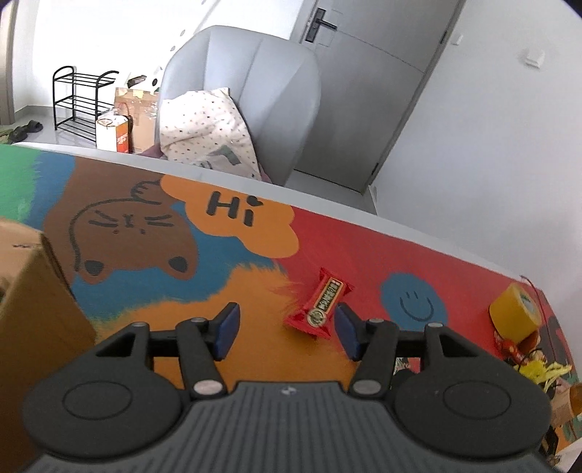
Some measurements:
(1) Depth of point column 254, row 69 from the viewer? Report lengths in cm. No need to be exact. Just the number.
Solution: 70
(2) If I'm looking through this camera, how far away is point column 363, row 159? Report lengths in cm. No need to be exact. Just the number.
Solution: 178
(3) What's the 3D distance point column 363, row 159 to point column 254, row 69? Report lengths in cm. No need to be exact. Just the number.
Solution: 125
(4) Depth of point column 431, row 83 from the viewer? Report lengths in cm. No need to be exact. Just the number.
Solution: 127
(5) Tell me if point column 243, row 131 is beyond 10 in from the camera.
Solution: yes
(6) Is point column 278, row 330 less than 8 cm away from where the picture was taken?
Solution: no
